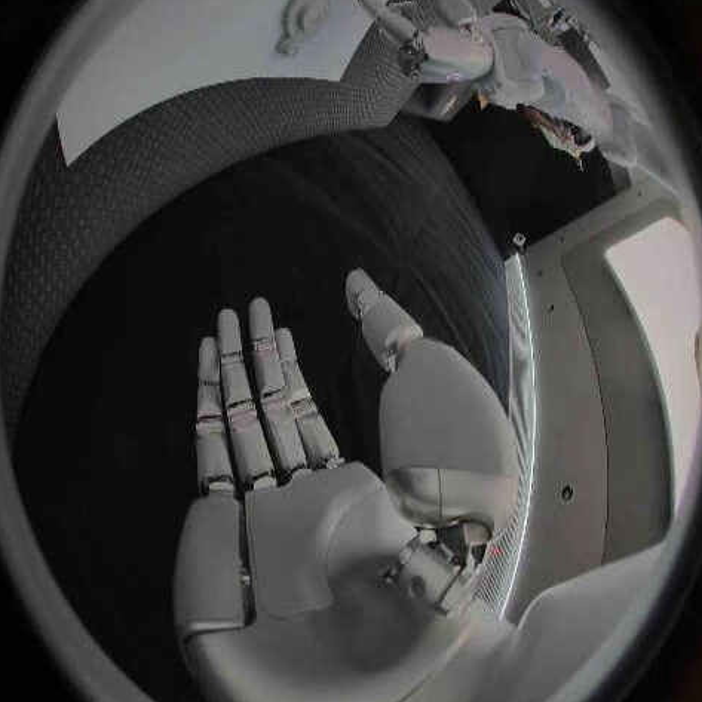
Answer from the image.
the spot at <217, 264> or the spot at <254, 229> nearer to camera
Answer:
the spot at <217, 264>
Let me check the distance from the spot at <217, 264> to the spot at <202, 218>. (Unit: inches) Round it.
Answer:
roughly 2 inches
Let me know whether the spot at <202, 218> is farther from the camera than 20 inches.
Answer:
no
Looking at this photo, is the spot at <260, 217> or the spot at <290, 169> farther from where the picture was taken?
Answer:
the spot at <290, 169>
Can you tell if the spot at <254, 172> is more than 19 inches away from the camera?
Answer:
no
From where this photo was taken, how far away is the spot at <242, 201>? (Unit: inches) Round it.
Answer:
roughly 9 inches
